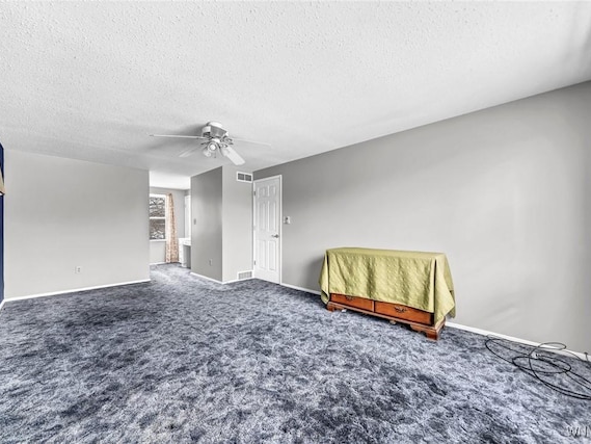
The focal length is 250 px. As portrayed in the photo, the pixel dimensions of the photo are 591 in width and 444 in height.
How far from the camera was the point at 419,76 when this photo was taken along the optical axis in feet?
6.76

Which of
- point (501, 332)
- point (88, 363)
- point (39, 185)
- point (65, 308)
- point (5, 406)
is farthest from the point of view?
point (39, 185)

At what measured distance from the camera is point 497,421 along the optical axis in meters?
1.51

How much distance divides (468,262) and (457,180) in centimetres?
91

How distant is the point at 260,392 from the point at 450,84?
2901 mm

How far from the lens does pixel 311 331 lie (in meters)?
2.77

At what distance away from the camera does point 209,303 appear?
12.2ft

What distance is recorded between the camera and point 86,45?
1.67 metres

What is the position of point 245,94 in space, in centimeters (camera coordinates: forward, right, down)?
(230, -46, -117)

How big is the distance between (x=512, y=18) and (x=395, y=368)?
253 cm

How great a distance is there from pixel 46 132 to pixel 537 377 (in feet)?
18.6

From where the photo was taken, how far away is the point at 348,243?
3.82 m

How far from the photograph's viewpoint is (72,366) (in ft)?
6.81

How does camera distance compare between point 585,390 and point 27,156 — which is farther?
point 27,156

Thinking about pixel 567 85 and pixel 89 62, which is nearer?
pixel 89 62

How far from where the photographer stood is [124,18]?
1466 millimetres

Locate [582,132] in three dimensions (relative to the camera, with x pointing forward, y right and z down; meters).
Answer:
(2.15, 2.46, -0.77)

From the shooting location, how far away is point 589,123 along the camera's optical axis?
2.12m

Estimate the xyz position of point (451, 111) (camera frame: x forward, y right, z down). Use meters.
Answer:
(2.68, 1.66, -1.18)

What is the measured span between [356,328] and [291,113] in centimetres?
249

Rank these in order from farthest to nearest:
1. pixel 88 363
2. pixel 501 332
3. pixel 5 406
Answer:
pixel 501 332 > pixel 88 363 > pixel 5 406

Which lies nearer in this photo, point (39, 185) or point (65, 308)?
point (65, 308)

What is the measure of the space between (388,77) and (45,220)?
216 inches
